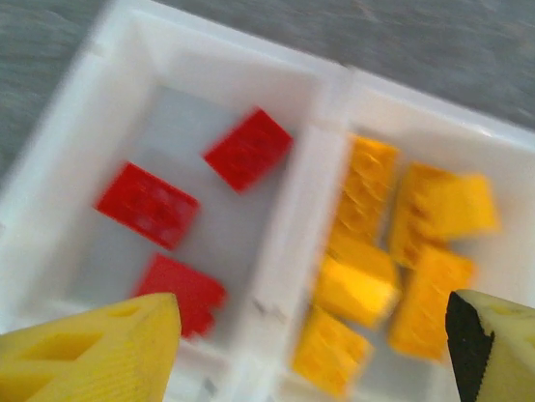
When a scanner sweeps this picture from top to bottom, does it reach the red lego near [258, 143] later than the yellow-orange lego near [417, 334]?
no

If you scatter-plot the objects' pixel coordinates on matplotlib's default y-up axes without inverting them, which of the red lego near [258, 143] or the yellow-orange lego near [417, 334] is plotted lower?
the red lego

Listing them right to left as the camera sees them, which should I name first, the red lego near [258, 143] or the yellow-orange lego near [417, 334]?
the yellow-orange lego

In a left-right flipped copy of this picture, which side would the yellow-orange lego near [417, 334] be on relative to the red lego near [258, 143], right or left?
left

